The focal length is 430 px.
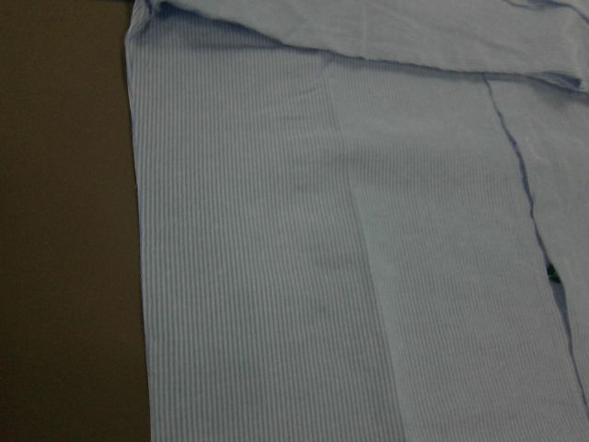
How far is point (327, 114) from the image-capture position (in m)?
0.28

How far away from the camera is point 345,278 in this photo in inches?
10.05

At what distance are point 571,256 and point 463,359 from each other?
11.6cm

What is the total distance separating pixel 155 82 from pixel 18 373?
17.7 centimetres

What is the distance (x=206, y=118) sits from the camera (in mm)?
266

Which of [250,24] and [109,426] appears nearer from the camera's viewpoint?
[109,426]

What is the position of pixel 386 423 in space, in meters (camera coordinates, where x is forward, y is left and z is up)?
(0.234, -0.050, -0.109)

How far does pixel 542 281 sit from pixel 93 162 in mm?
292

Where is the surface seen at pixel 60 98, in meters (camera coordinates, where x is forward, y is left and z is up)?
(0.253, 0.139, 0.074)

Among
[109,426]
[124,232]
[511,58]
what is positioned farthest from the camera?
[511,58]

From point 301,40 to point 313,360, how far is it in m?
0.21

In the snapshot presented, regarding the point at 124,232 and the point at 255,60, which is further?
the point at 255,60

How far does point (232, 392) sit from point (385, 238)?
12.7 centimetres

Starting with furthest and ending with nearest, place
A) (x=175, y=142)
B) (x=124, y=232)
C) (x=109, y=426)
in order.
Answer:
(x=175, y=142), (x=124, y=232), (x=109, y=426)

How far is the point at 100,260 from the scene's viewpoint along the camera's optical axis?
0.23 meters

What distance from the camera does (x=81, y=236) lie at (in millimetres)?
230

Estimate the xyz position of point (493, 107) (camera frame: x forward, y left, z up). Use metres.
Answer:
(0.327, -0.152, 0.089)

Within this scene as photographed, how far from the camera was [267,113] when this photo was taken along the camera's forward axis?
0.28 metres

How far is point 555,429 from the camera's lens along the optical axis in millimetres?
252

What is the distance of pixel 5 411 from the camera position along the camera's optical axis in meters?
0.20

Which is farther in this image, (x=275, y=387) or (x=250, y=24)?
(x=250, y=24)

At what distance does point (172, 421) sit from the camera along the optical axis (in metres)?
0.21

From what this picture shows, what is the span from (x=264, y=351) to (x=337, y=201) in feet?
0.33
